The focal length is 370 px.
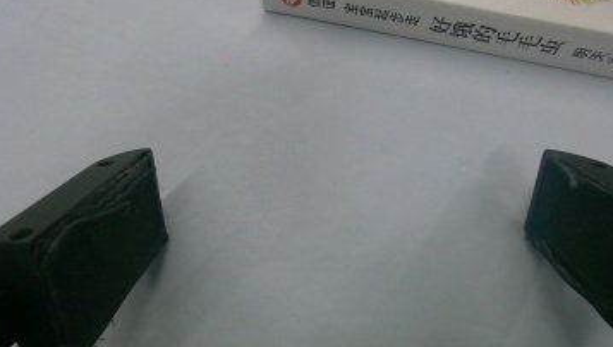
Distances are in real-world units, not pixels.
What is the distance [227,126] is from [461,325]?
8.1cm

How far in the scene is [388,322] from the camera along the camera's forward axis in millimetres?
89

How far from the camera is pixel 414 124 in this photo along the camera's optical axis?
10.8 centimetres

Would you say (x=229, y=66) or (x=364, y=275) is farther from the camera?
(x=229, y=66)

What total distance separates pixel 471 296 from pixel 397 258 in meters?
0.02

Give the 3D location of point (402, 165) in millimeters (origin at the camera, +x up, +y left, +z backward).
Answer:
(2, -27, -103)

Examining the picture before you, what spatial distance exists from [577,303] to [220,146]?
101 mm

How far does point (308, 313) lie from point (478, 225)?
0.05 m

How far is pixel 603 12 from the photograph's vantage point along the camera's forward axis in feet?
0.34

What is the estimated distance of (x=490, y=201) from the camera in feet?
0.32

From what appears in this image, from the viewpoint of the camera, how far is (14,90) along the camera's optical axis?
0.12m

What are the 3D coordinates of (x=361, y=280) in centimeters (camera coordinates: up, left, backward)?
(-2.7, -1.4, -9.2)

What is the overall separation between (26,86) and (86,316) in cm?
8.8

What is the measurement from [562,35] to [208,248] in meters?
0.12

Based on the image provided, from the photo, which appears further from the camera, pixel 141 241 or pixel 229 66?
pixel 229 66

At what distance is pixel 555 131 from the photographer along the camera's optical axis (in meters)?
0.11

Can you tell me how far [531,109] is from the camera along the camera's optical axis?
0.11 m

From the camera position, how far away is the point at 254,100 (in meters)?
0.11

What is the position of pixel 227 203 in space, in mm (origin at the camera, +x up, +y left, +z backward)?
(-8, 21, -101)

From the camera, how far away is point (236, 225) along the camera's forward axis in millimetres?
98

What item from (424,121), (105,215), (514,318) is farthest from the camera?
(424,121)

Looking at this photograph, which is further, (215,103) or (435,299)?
(215,103)

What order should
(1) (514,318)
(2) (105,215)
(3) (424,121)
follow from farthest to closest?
(3) (424,121)
(1) (514,318)
(2) (105,215)
